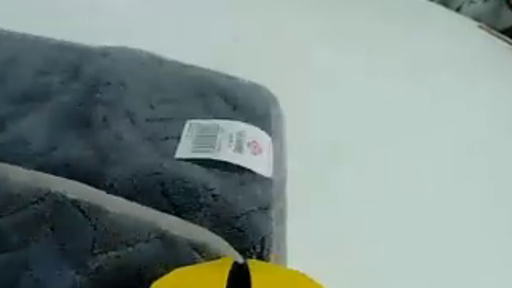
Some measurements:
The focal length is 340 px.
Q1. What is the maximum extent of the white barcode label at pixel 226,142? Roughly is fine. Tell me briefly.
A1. 0.05 meters, roughly.

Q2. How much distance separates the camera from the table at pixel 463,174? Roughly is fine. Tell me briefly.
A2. 0.19 meters from the camera.

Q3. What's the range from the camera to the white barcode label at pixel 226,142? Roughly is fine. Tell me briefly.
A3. Depth: 0.17 meters.

